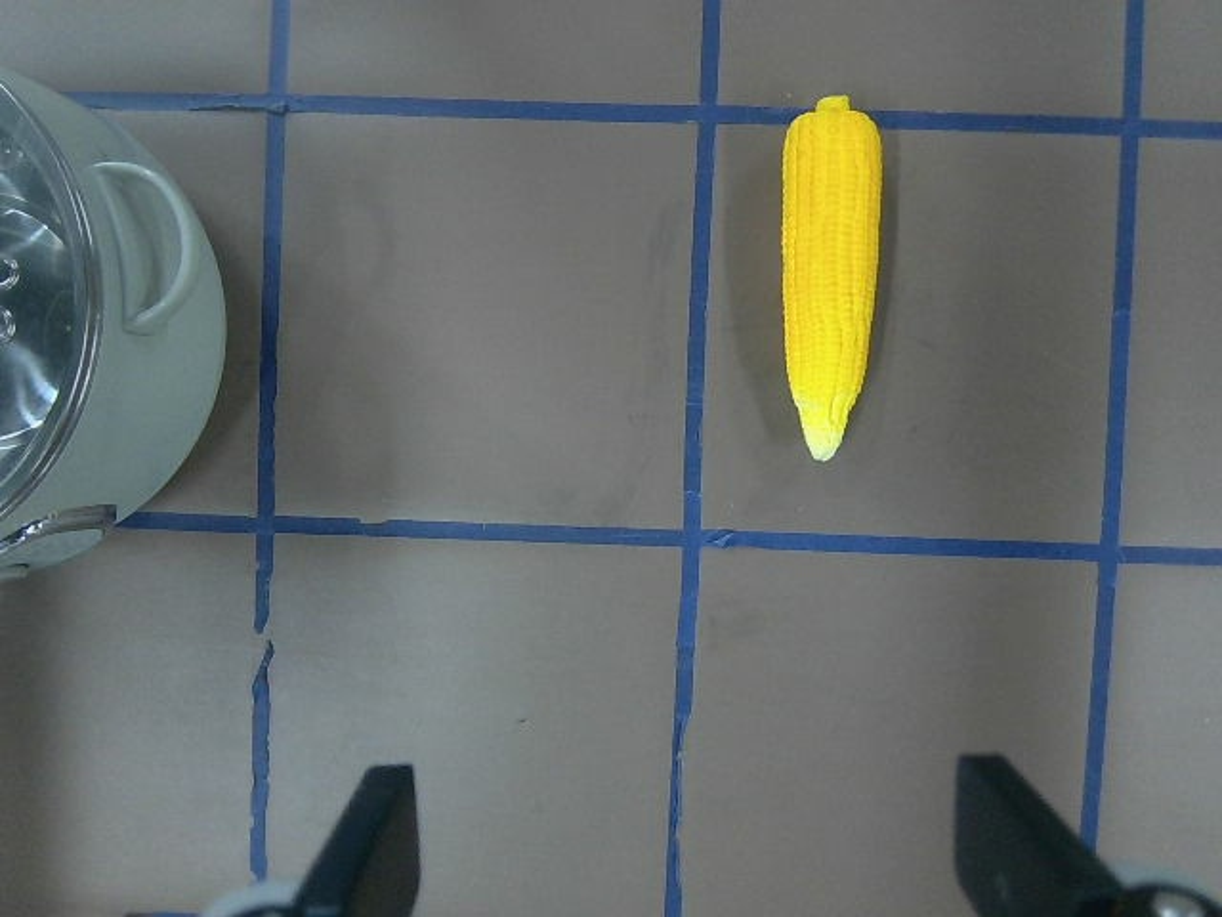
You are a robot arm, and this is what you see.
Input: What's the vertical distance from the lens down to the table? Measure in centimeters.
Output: It's 50.5 cm up.
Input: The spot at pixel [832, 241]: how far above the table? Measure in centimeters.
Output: It's 4.4 cm up.
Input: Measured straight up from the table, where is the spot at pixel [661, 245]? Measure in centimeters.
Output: Its height is 0.0 cm.
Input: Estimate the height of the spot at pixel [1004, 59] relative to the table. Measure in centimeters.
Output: Its height is 0.0 cm.
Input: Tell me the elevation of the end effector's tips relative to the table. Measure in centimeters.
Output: I'd estimate 34.8 cm.
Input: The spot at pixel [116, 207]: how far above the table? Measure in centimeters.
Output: It's 11.8 cm up.
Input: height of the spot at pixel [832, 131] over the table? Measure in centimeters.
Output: Its height is 4.2 cm.
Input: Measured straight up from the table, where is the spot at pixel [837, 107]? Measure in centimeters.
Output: Its height is 3.2 cm.
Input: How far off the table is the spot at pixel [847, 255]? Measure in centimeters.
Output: It's 4.4 cm up.
